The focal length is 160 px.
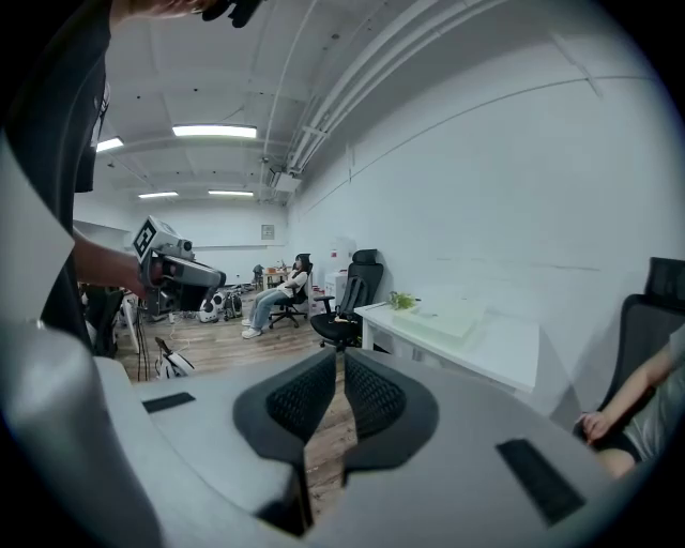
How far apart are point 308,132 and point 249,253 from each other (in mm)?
4445

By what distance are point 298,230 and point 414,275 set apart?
3755 millimetres

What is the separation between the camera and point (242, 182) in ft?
12.401

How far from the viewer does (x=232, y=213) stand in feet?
14.914

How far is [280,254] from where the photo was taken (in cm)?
557.8

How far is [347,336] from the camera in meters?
1.304

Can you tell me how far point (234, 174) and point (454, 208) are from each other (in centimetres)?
518.5

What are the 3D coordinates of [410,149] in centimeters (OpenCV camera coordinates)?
(59.2, -108.5, 117.9)

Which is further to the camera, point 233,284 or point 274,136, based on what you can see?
point 233,284

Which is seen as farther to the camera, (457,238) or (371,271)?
(371,271)

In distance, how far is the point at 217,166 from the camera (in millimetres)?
3041

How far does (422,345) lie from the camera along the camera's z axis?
1.848 feet

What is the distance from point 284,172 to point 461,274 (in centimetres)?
364.5

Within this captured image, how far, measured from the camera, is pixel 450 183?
37.05 inches

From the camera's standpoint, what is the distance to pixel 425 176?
1.104 metres

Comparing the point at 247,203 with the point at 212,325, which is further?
the point at 247,203

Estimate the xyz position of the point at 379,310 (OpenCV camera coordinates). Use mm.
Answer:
(210, 240, 930)

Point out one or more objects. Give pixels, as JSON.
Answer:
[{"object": "seated person", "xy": [642, 423]}]
